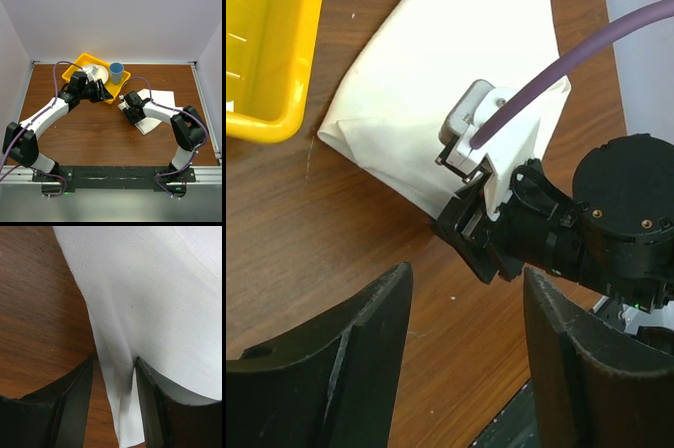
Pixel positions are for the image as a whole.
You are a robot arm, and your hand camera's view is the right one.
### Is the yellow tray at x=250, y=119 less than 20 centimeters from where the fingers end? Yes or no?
yes

